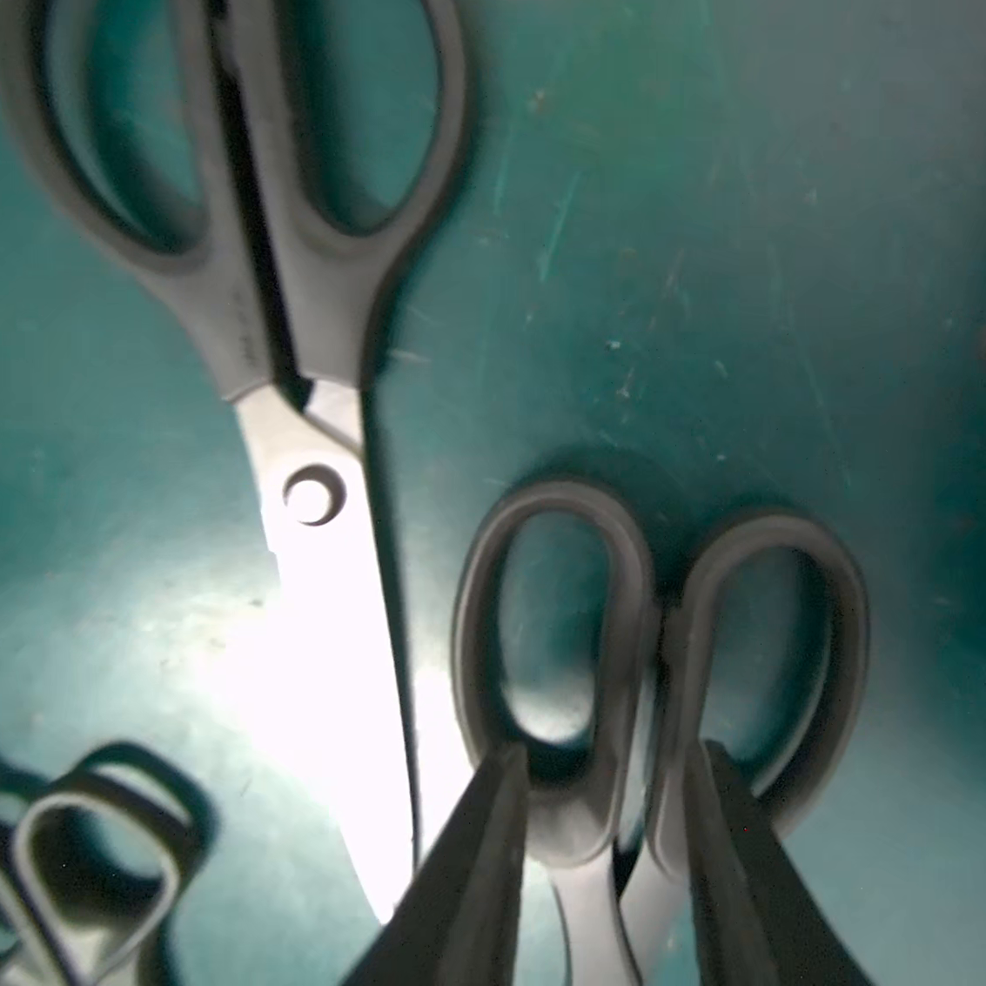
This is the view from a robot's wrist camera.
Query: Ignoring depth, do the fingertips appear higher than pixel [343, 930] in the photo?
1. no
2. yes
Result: 2
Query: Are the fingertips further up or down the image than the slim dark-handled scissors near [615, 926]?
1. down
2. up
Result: 2
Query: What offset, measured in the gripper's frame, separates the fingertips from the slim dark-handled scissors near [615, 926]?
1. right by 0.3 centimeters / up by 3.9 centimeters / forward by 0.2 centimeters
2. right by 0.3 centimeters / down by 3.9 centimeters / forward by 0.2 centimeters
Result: 2
